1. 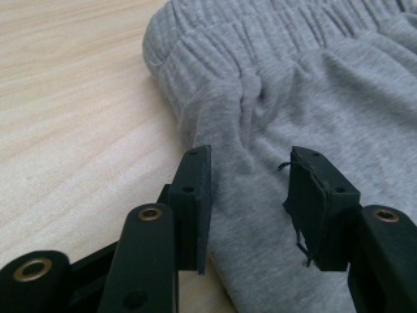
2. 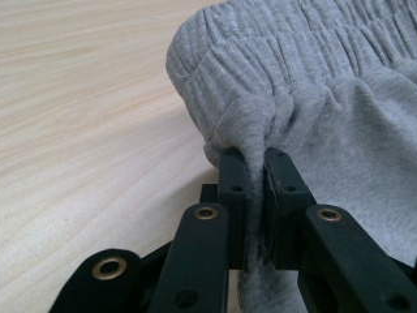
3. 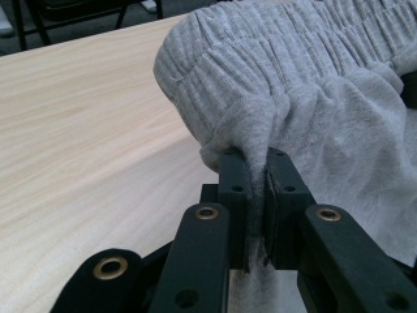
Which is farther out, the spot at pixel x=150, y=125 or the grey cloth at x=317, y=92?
It's the spot at pixel x=150, y=125.
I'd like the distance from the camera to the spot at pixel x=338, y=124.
Roughly 0.120 m.
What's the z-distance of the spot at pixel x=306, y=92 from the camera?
Estimated at 0.116 m.
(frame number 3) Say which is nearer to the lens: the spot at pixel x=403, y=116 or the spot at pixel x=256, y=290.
It's the spot at pixel x=256, y=290.
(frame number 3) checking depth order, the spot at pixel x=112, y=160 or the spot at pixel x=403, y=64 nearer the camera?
The spot at pixel x=403, y=64 is the nearer one.
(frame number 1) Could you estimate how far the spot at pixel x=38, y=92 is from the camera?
The spot at pixel x=38, y=92 sits about 0.135 m away.
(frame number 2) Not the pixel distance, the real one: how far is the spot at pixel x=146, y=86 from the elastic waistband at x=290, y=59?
Roughly 0.130 m in a straight line.
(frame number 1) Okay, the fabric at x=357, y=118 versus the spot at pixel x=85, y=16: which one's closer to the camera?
Pretty sure it's the fabric at x=357, y=118.
